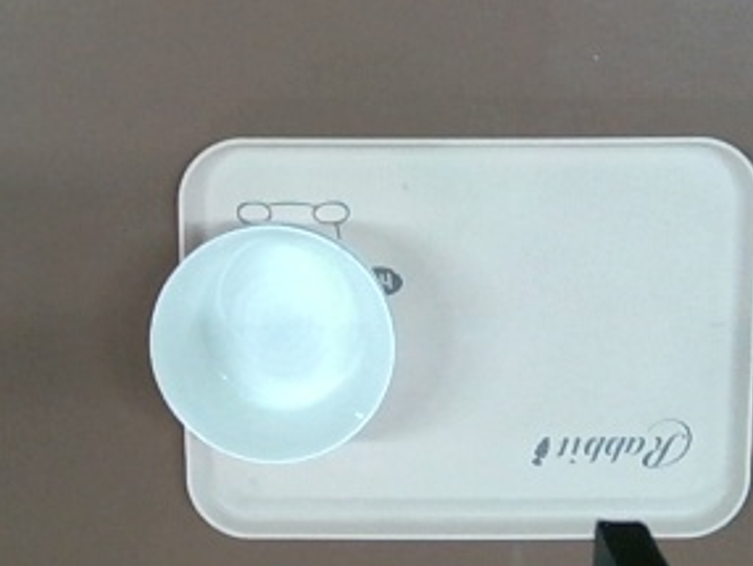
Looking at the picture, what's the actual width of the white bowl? 11.8 cm
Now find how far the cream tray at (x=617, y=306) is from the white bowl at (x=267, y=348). 18.8 cm
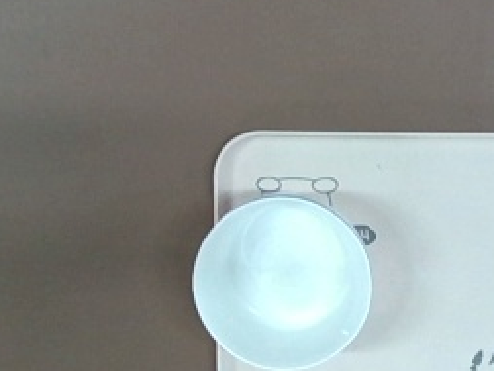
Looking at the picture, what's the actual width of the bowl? 11.9 cm
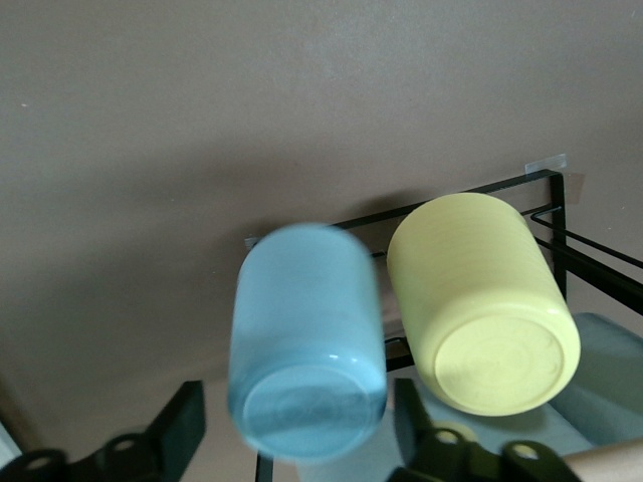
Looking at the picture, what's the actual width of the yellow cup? 6.0 cm
